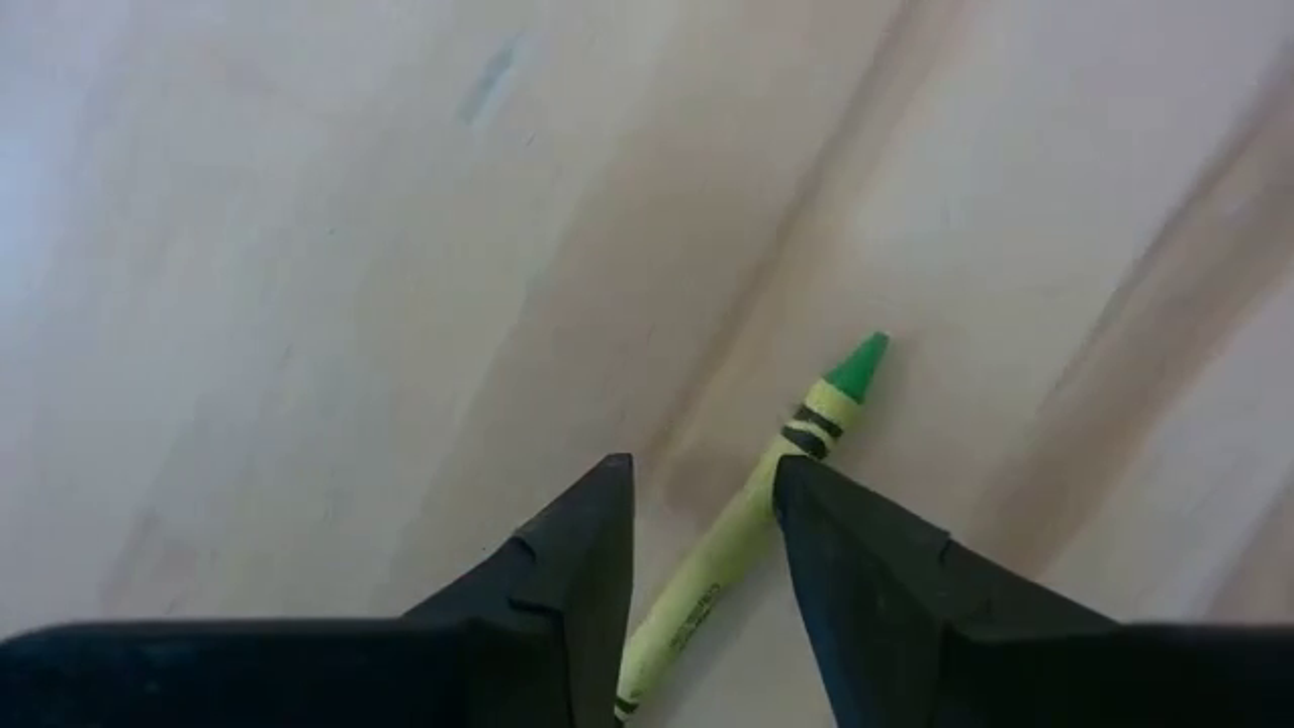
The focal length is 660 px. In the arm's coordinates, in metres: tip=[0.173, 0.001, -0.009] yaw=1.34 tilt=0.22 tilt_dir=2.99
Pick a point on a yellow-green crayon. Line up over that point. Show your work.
Yellow-green crayon: pixel (741, 536)
Where the gripper would land: (710, 473)
Offset right in the picture ≈ 0.005 m
Offset up in the picture ≈ -0.010 m
Picture right, in the arm's axes = (cos(yaw), sin(yaw)) = (cos(1.34), sin(1.34)) = (0.229, 0.973)
Picture up, in the arm's axes = (-sin(yaw), cos(yaw)) = (-0.973, 0.229)
Move = offset right · picture right + offset up · picture up = 0.005 · (0.229, 0.973) + (-0.010) · (-0.973, 0.229) = (0.011, 0.003) m
New position = tip + move = (0.173, 0.001) + (0.011, 0.003) = (0.184, 0.004) m
Distance to move = √(0.011² + 0.003²) = 0.011 m
Lined up already (within 0.02 m)? 0.011 < 0.02, so yes
